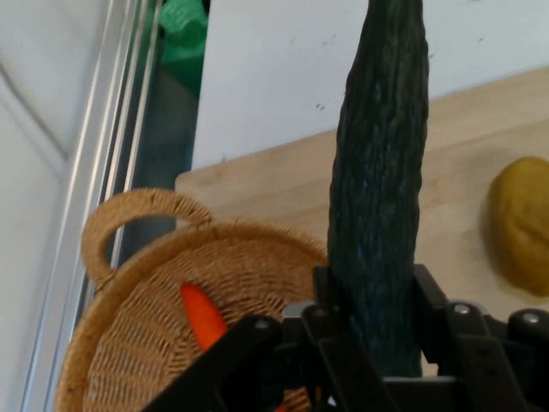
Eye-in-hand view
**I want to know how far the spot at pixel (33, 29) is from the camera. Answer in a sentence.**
I'd say 58.3 cm.

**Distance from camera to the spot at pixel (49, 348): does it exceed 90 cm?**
no

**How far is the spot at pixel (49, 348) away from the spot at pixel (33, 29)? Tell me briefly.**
Straight line: 34.7 cm.

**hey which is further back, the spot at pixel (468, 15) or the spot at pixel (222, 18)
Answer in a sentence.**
The more distant is the spot at pixel (222, 18).

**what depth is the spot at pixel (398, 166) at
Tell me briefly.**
Maybe 15.2 cm.

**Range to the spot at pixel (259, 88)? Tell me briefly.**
Depth: 54.5 cm.

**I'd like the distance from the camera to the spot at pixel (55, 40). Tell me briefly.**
61.1 cm, roughly.

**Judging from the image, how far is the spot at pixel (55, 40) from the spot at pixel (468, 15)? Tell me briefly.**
Best guess: 45.3 cm.

